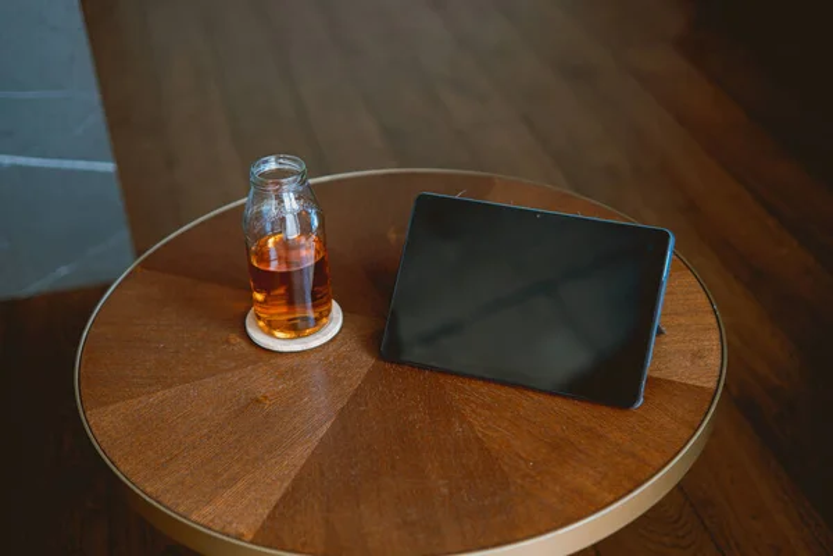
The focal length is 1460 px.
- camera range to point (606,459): 1.26 m.
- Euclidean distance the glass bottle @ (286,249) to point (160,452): 0.23 m.
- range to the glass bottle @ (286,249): 1.38 m.
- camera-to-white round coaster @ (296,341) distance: 1.38 m.
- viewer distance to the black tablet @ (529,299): 1.34 m.
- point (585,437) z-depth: 1.28 m.
